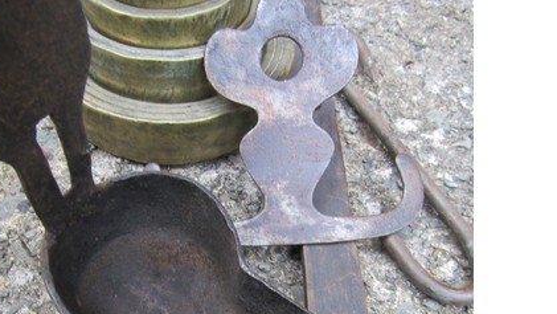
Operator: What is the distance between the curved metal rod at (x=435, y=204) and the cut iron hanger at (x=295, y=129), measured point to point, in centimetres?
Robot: 6.5 centimetres.
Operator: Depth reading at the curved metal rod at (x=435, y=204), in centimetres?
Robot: 43.2 centimetres.
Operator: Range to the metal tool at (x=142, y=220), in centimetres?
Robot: 40.5 centimetres.
